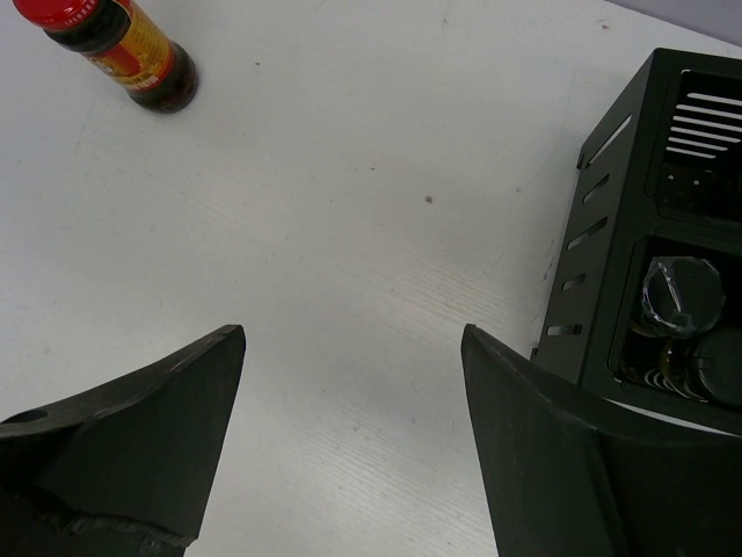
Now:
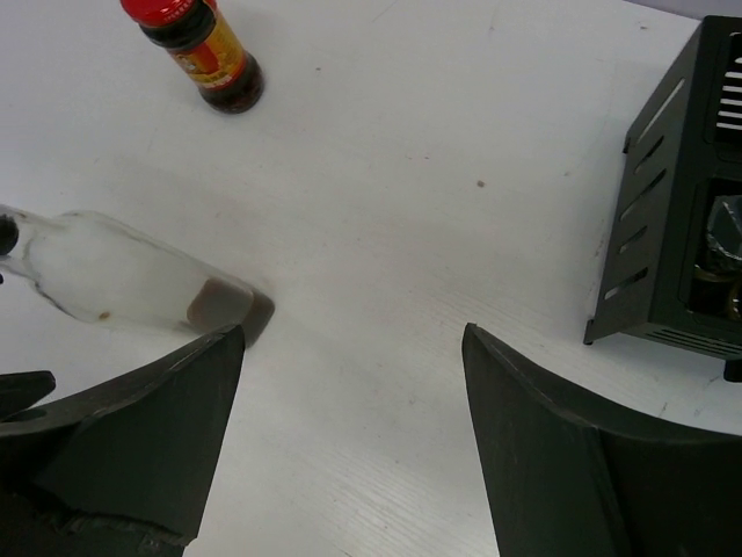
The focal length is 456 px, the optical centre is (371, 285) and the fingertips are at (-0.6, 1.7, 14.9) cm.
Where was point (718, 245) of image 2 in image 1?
[651, 310]
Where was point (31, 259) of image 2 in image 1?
out of view
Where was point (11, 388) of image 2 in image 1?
out of view
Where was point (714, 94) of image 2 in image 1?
[659, 139]
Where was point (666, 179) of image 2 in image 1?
[606, 229]
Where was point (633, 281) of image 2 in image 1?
[570, 333]
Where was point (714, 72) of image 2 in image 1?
[662, 113]
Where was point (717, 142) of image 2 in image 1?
[658, 193]
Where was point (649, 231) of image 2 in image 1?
[588, 281]
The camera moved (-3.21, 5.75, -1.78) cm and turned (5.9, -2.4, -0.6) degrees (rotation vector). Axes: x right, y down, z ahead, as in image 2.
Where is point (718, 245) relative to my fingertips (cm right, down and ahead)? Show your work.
In image 1: (651, 310)
Lens distortion: small
With the camera's turn undone = (651, 310) rotated by (-5.9, 2.4, 0.6) degrees = (681, 362)
Parallax in y = 362 - 245 = 117 px
Pixels from centre = 362 - 285 = 77 px
Depth = (focal length · move down - pixels from centre · move ahead) / parallax = (456 · 5.75 - 77 · (-1.78)) / 117 = (2622 - (-137.06)) / 117 = 2759.06 / 117 = 23.6 cm
Right of the camera ≈ 18.2 cm
Down from the camera ≈ -2.1 cm
From the fingertips = (right, down, depth) - fingertips = (18.2, -2.1, 23.6) - (-0.6, 1.7, 14.9) = (18.8, -3.8, 8.7) cm
Between the fingers? no
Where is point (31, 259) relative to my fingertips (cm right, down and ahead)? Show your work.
In image 1: out of view, so can't triangulate
Depth ≈ 20.1 cm
Right of the camera ≈ -15.2 cm
Down from the camera ≈ -1.2 cm
From the fingertips = (right, down, depth) - fingertips = (-15.2, -1.2, 20.1) - (-0.6, 1.7, 14.9) = (-14.6, -2.9, 5.2) cm
Between the fingers? no
